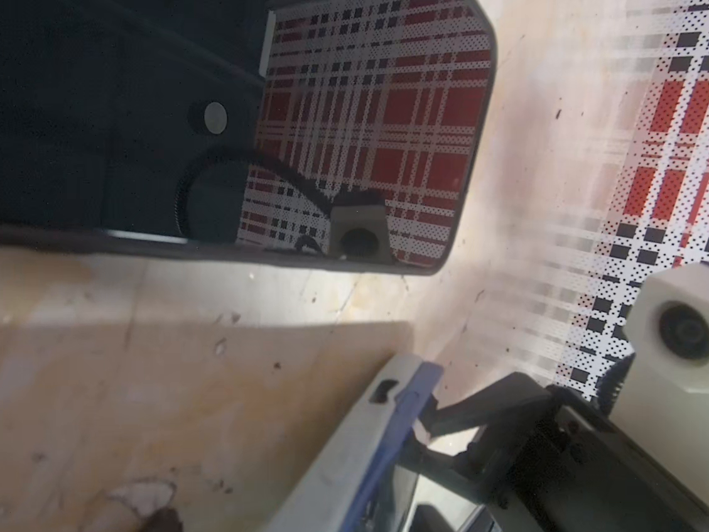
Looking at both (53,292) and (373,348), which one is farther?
(373,348)

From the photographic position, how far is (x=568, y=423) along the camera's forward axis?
20.5cm

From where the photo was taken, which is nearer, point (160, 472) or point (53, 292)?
point (53, 292)

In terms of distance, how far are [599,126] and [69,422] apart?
45.9 centimetres

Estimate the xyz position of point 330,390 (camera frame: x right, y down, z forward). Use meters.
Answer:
(-0.009, 0.038, 0.135)

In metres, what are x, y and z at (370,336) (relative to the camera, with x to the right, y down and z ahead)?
(0.004, 0.023, 0.149)

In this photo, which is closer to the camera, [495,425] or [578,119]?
[495,425]

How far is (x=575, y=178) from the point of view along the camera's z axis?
38.4 centimetres

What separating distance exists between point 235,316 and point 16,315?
44 mm

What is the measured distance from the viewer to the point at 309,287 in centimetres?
11.2

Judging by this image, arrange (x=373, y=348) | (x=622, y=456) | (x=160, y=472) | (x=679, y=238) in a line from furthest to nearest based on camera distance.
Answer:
(x=679, y=238) > (x=622, y=456) > (x=373, y=348) > (x=160, y=472)

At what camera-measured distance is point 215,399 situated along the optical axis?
92 mm

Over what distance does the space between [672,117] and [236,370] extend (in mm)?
790

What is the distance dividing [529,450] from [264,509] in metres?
0.147

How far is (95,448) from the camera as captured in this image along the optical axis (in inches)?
2.72

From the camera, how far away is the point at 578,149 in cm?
36.6

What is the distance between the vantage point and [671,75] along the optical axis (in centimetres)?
69.6

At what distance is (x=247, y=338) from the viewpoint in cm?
9.6

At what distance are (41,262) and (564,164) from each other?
351mm

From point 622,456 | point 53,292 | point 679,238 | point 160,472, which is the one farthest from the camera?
point 679,238

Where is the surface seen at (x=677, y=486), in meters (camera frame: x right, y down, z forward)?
(0.122, 0.080, 0.179)

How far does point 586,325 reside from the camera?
721 millimetres

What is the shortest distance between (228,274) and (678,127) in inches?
30.98
